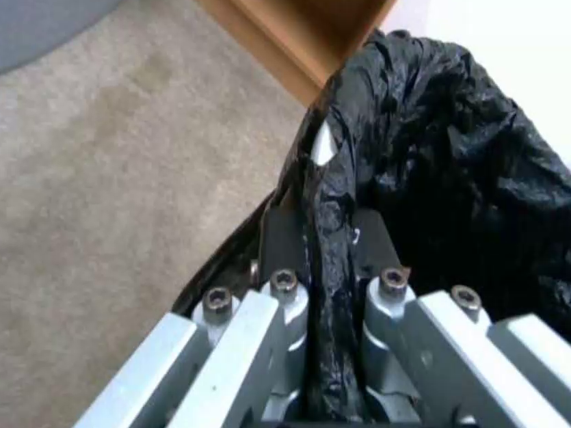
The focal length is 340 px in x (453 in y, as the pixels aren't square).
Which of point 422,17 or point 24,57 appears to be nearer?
point 24,57

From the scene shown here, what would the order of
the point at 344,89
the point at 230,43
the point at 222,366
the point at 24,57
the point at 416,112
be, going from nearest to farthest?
the point at 222,366, the point at 344,89, the point at 416,112, the point at 24,57, the point at 230,43

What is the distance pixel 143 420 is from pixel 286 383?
0.040 meters

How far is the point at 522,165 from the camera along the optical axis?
0.189 meters

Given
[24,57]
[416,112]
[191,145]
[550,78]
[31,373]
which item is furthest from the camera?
[550,78]

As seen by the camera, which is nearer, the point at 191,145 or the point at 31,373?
the point at 31,373

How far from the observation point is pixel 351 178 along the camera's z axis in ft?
0.383

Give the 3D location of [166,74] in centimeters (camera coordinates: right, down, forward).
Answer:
(-20.4, -18.0, 57.1)

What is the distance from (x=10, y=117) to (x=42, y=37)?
0.311 ft

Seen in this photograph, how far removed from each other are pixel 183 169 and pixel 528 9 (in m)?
0.941

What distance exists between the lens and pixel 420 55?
168 mm

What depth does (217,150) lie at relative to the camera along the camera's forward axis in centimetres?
55.6

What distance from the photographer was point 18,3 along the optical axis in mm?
367

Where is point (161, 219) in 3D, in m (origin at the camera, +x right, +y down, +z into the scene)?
(-0.163, 0.005, 0.440)

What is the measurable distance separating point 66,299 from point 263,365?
1.129ft

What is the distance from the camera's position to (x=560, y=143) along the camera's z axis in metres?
0.992

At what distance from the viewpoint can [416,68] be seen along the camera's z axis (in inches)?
6.60

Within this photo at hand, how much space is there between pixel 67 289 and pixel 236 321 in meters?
0.342

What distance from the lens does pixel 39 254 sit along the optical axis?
34.3cm

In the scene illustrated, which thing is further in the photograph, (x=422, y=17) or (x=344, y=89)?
(x=422, y=17)

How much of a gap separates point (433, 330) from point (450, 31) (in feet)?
3.415

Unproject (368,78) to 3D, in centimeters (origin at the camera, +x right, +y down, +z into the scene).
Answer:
(3.7, -4.5, 14.7)

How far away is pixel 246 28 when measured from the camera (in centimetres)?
73.2
